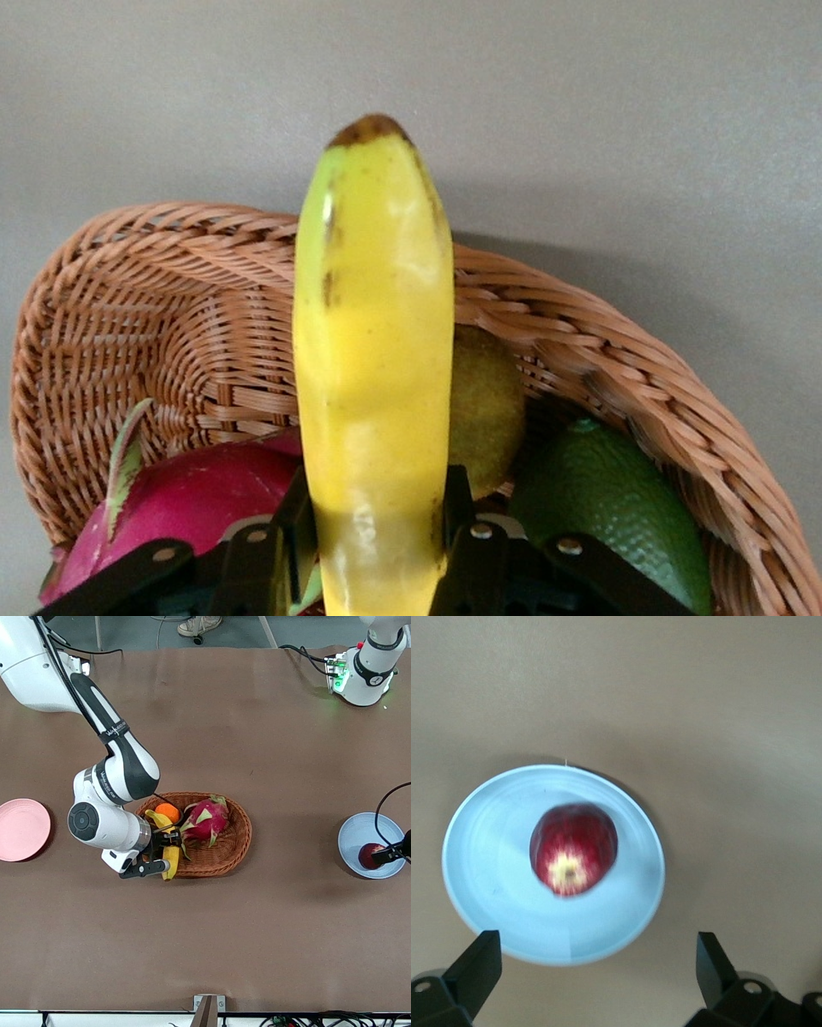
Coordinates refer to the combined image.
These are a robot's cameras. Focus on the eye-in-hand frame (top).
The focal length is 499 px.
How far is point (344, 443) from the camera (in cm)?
11.6
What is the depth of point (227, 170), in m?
0.252
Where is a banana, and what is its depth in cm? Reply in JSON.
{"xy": [374, 386], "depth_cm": 11.1}
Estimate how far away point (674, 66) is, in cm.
17.3
